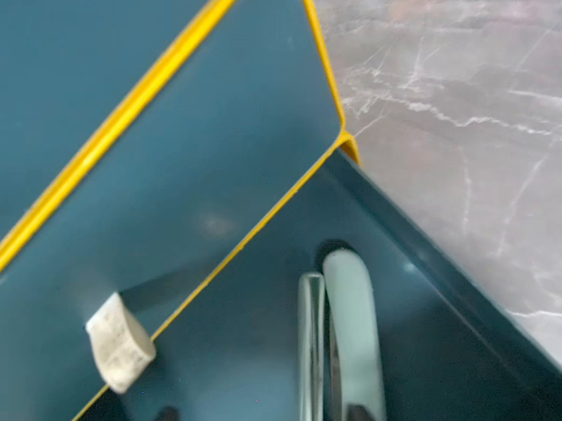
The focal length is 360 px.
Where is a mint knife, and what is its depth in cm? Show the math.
Position in the image: (351, 320)
Edges: (338, 358), (380, 353)
Size in the image = √((380 - 338)² + (358 - 353)²) = 42 px
Actual size ≈ 2.0 cm
Distance = focal length × actual size / size in the image = 360 × 2.0 / 42 = 17.1 cm
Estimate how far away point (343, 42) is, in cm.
23.7
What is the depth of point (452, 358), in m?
0.169
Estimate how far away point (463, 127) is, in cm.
19.6
